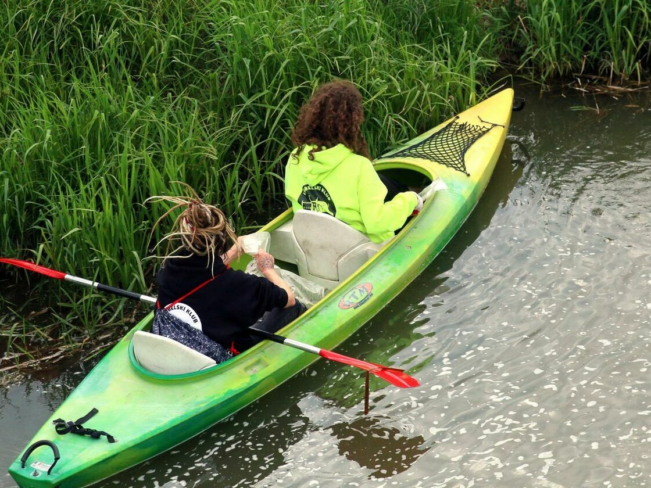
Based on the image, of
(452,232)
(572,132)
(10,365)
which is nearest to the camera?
(10,365)

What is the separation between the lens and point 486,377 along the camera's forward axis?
28.9 ft

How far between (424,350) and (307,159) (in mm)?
1300

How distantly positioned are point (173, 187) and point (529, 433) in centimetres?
340

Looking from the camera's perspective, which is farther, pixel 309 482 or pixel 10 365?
pixel 10 365

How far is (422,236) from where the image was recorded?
10.5m

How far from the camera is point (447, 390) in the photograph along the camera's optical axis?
28.4ft

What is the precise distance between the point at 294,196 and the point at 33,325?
1747mm

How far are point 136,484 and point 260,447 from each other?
2.36 feet

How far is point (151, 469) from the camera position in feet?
25.6

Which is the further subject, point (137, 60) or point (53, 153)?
point (137, 60)

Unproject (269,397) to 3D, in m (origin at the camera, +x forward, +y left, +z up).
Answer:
(8.70, 0.29, -0.81)

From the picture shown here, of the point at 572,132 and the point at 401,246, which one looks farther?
the point at 572,132

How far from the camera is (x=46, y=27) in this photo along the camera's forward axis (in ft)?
42.2

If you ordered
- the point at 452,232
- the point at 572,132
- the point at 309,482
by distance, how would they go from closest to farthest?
the point at 309,482 → the point at 452,232 → the point at 572,132

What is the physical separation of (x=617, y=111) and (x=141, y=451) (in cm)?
763

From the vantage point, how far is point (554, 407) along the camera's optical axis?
327 inches

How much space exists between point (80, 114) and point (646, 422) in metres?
4.75

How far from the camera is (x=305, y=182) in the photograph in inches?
381

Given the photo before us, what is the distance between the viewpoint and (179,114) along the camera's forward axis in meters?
11.7

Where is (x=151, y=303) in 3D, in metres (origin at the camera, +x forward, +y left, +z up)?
(8.74, 0.92, -0.32)

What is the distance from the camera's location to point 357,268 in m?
10.0

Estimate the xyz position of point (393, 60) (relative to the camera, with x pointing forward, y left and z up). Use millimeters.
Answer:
(12713, -522, 1413)
